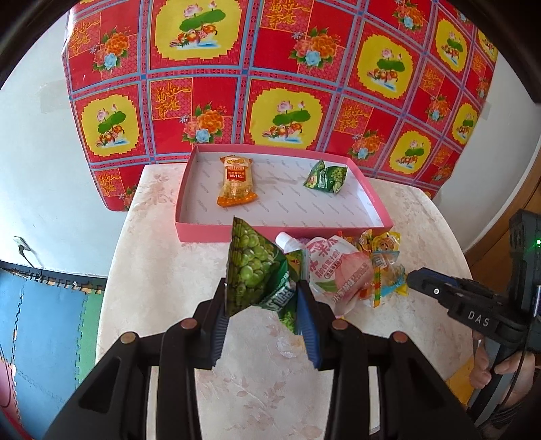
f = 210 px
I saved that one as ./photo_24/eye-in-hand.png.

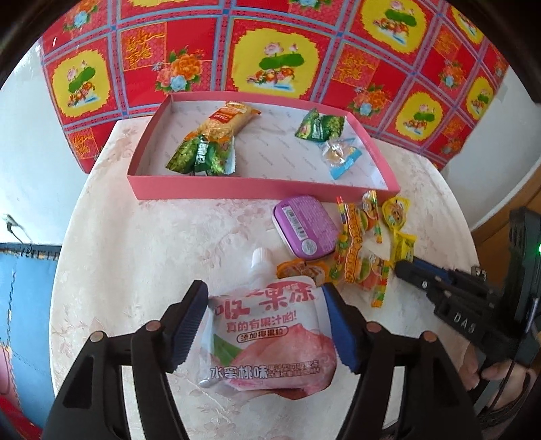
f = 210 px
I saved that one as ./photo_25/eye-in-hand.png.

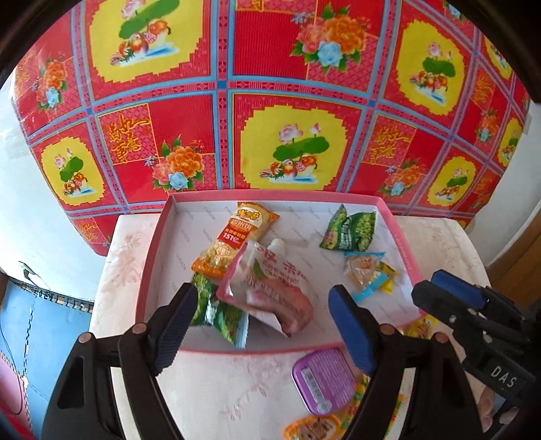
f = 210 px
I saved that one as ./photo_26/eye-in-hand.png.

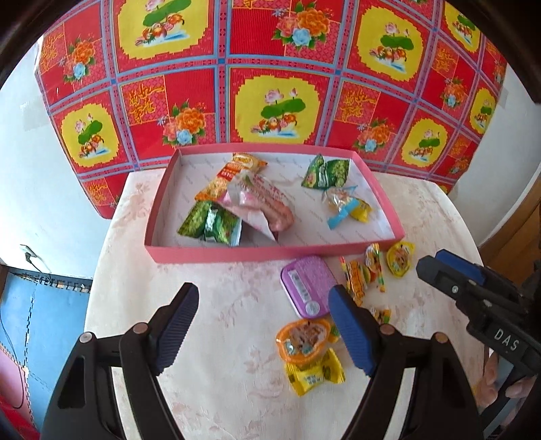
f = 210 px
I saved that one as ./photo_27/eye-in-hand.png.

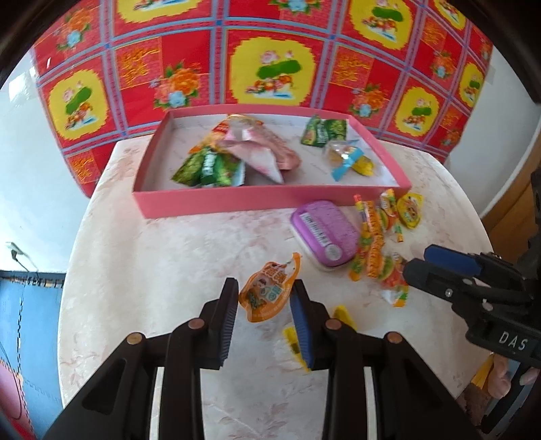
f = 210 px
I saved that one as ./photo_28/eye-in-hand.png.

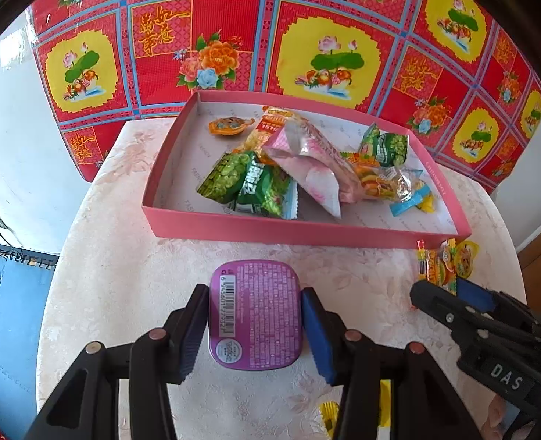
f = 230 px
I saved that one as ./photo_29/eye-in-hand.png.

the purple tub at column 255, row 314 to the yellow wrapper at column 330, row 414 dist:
7 cm
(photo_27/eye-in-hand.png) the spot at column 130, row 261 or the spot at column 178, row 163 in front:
the spot at column 130, row 261
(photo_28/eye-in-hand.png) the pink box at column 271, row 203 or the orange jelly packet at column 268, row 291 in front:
the orange jelly packet
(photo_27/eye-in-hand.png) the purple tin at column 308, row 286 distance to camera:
18 cm
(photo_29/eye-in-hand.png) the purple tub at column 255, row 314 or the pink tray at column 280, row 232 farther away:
the pink tray
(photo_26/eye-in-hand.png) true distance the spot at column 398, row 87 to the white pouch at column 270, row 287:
23 cm
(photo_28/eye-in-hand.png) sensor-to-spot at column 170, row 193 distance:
14 cm
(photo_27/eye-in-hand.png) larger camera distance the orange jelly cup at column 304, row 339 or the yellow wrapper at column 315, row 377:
the orange jelly cup
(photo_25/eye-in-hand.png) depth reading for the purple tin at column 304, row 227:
16 cm
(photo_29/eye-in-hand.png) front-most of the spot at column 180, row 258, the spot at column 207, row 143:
the spot at column 180, row 258
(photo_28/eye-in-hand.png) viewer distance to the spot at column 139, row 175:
15 cm
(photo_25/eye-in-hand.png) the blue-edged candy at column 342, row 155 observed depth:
21 cm
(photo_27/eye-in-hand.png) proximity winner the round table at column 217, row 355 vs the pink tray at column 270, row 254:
the round table
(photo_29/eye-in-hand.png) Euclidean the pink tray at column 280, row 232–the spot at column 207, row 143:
12 cm
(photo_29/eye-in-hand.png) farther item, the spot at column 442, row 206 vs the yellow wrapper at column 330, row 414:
the spot at column 442, row 206
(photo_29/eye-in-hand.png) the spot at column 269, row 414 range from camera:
9 cm
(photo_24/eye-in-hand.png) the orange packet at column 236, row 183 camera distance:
27 cm
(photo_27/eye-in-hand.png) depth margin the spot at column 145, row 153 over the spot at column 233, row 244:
8 cm
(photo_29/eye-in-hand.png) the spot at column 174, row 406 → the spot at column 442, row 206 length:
30 cm
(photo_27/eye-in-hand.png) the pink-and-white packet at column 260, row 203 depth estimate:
18 cm
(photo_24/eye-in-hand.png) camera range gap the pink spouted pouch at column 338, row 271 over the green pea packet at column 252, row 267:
6 cm
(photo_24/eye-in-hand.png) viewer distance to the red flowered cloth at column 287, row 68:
23 cm
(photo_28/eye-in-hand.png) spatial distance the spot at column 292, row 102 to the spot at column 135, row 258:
28 cm
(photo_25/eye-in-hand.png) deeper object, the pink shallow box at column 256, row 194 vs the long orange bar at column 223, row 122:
the long orange bar
